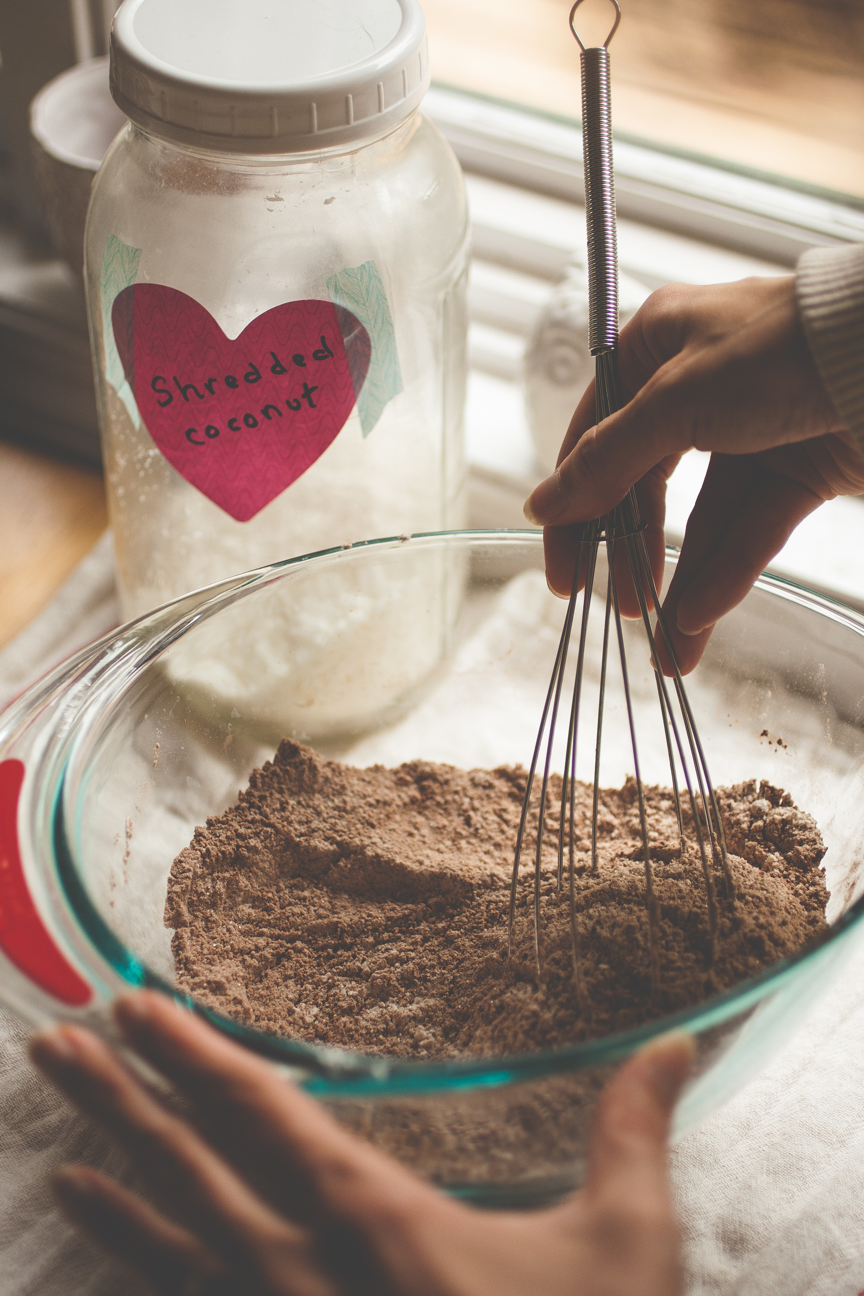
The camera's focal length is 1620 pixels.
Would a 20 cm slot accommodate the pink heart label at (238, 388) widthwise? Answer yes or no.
yes
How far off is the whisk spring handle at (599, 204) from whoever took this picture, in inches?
17.8 in
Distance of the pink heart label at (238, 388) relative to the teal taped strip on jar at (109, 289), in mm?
56 mm
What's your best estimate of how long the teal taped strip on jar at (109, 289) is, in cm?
6.4 cm
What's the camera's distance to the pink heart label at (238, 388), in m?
0.538 m
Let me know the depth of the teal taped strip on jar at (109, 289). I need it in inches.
21.4 in
